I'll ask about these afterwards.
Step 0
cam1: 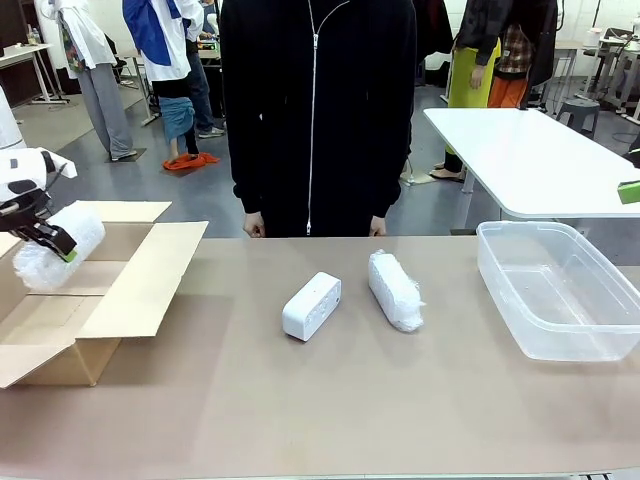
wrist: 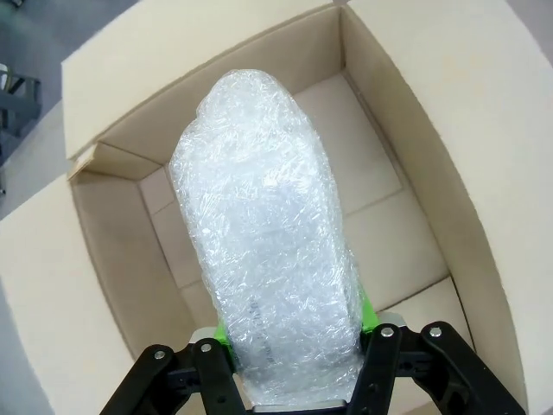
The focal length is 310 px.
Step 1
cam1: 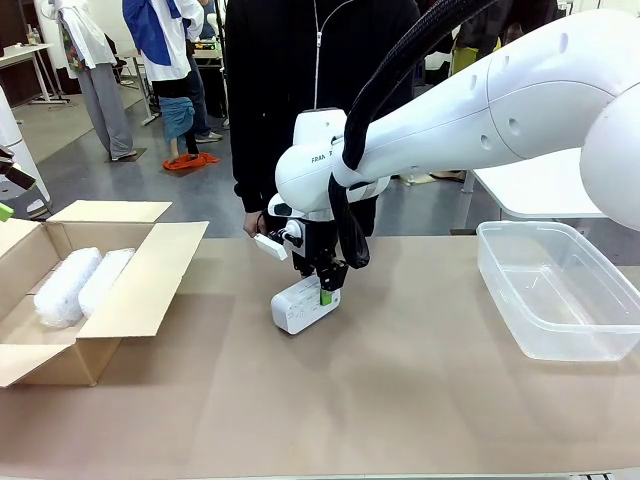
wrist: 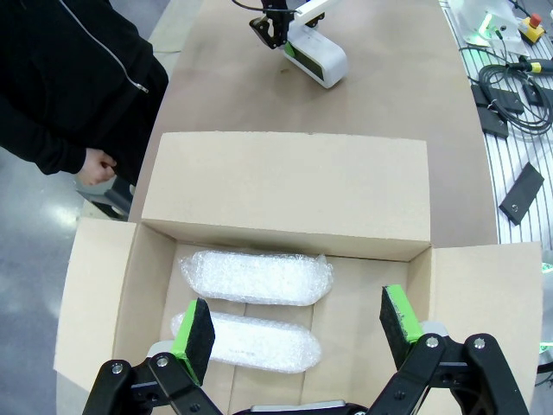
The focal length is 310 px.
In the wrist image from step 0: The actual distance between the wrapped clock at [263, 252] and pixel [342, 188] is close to 0.19 m.
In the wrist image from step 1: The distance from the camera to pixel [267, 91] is 0.53 m.
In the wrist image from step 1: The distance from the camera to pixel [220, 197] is 0.36 m.
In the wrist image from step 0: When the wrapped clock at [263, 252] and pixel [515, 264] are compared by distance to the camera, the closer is the wrapped clock at [263, 252].
